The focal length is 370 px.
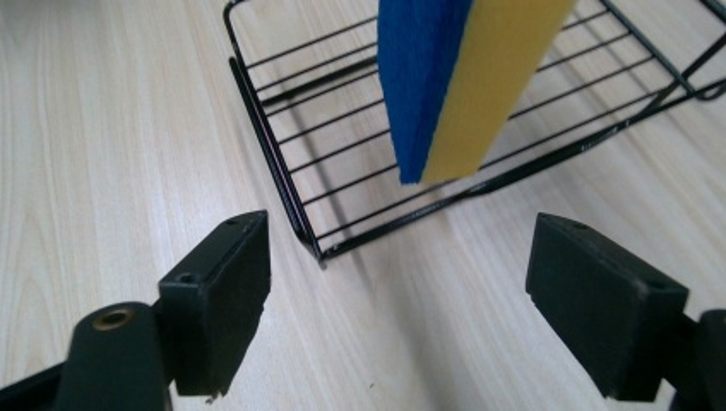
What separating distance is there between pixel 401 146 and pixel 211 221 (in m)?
0.118

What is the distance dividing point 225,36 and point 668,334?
28.1 centimetres

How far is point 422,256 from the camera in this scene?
0.190 metres

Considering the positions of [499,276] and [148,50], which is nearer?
[499,276]

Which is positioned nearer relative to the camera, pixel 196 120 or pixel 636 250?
pixel 636 250

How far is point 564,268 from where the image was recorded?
83 mm

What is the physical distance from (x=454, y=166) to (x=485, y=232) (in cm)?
5.4

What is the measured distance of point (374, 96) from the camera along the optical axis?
22.8 centimetres

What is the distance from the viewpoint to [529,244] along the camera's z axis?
18.9 cm

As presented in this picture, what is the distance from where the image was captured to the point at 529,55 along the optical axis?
0.100 metres

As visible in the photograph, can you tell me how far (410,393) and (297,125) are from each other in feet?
0.516

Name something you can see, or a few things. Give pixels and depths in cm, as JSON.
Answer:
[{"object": "sponge", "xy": [463, 77], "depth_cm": 10.5}]

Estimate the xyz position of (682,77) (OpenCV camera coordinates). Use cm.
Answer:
(15.4, -6.1, 17.8)

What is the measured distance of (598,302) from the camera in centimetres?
7.3

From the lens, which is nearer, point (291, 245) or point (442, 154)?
point (442, 154)

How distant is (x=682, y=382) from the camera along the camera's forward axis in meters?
0.061

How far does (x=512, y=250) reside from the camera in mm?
188

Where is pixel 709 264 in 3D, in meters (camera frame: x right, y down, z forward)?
(0.168, 0.029, 0.178)
